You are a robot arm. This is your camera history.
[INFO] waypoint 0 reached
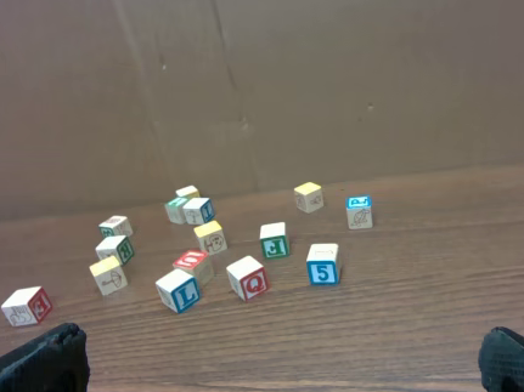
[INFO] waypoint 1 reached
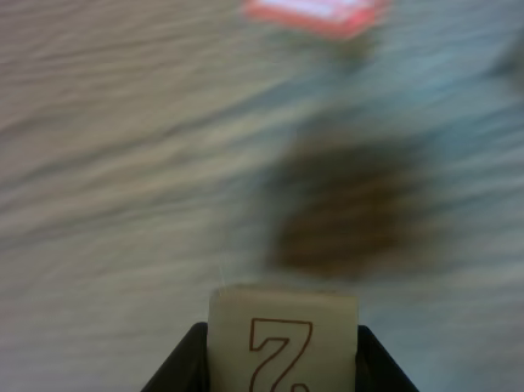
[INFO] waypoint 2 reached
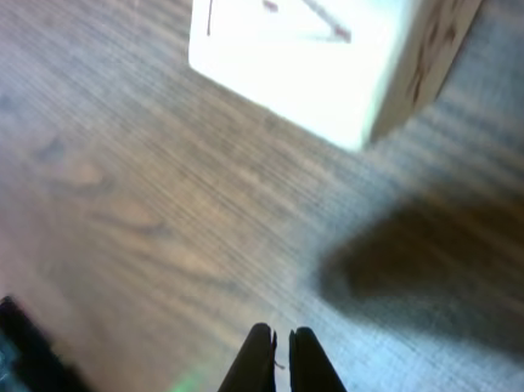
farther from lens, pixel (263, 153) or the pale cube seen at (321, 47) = pixel (263, 153)
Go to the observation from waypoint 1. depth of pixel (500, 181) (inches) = 4.3
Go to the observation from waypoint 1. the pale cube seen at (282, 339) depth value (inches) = 3.0
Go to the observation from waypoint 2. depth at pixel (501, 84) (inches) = 2.3
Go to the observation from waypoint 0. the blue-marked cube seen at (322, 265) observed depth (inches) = 15.3
